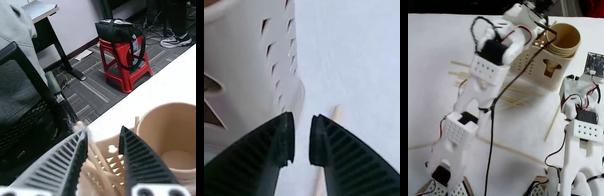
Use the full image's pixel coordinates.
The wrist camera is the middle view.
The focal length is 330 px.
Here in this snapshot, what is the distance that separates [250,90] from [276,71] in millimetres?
23

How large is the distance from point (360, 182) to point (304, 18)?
0.212 metres

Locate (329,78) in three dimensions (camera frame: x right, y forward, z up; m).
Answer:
(0.022, 0.262, 0.016)

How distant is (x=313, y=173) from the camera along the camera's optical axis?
23.1 centimetres

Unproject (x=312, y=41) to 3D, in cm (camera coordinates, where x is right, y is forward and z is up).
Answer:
(0.9, 27.7, 4.7)

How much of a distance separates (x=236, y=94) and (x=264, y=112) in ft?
0.107

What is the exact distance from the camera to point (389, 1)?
290 mm

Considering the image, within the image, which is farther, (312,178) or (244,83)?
(312,178)

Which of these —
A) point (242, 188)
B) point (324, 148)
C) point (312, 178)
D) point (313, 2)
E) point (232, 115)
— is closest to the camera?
point (242, 188)

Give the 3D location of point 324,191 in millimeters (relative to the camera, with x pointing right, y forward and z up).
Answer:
(15, 224, -62)

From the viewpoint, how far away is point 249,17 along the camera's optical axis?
108 mm

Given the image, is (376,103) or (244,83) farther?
(376,103)

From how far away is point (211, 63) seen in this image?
0.116 m

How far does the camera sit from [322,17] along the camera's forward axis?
0.288 m

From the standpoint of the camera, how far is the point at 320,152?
0.126 meters

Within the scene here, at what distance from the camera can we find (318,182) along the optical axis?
22.7 centimetres

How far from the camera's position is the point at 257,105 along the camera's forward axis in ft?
0.516

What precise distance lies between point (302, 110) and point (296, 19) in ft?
0.283

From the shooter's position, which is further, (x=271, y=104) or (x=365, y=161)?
(x=271, y=104)

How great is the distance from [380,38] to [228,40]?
0.191 m

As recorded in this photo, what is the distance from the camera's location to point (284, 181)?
0.755 feet

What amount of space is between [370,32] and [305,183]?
0.135 meters

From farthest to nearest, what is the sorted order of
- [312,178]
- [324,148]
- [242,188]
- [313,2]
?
[313,2] > [312,178] > [324,148] > [242,188]
